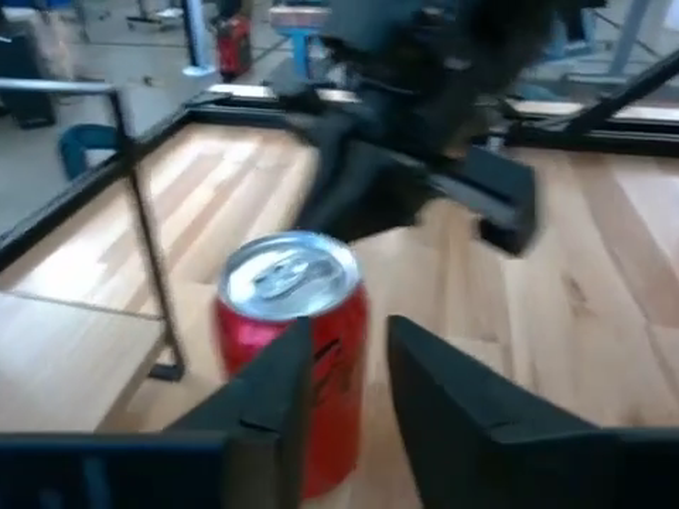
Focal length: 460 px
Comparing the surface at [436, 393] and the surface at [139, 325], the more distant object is the surface at [139, 325].
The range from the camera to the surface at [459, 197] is twenty-three centimetres.
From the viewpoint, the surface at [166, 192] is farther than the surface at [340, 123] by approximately twenty-three centimetres.
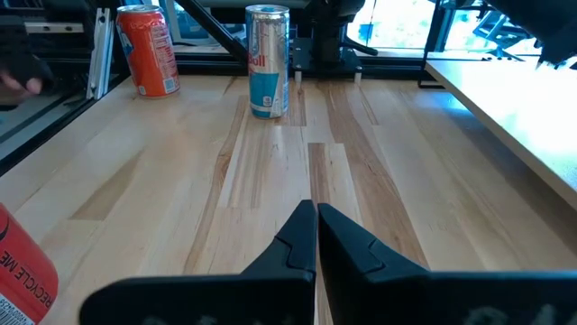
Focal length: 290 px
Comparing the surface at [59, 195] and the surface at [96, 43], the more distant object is the surface at [96, 43].
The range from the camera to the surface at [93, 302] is three centimetres.
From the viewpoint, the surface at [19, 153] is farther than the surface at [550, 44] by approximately seven centimetres.
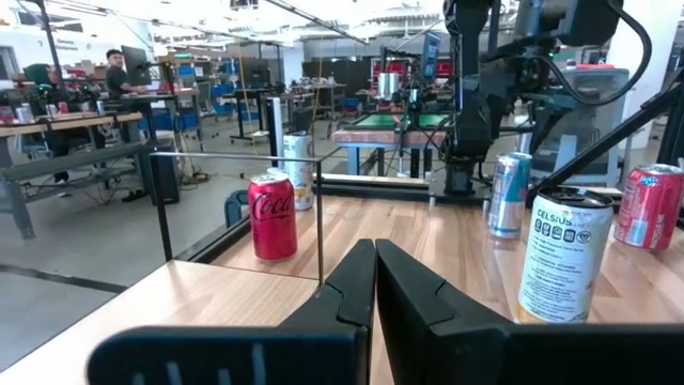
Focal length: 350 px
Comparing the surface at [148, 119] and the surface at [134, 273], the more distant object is the surface at [148, 119].
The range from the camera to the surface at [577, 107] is forty-three centimetres.
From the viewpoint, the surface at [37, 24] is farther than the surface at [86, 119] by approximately seventy-four centimetres.
